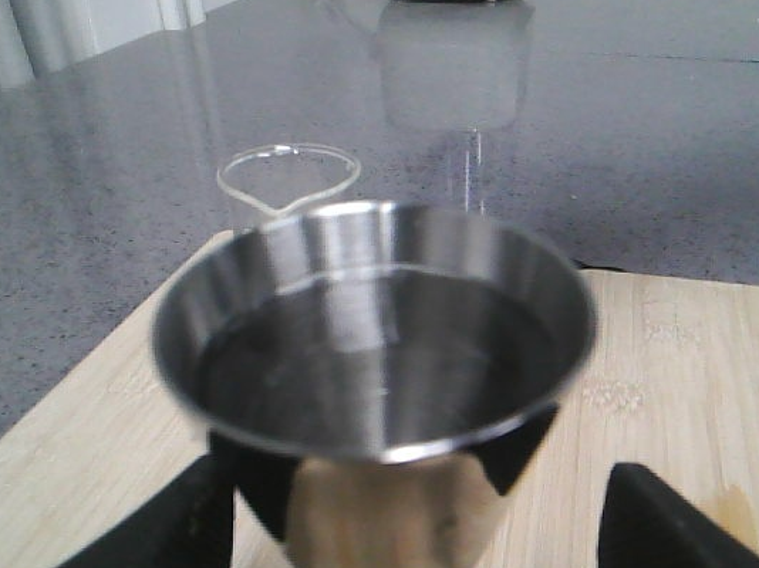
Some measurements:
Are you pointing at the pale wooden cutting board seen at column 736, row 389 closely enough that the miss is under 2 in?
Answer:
No
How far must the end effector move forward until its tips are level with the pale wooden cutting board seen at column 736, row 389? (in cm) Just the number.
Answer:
11.4
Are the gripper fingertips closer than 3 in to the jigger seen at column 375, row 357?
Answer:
Yes
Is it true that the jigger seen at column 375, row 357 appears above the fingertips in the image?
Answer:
Yes
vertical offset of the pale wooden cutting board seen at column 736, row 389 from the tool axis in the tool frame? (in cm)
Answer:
3.7 down
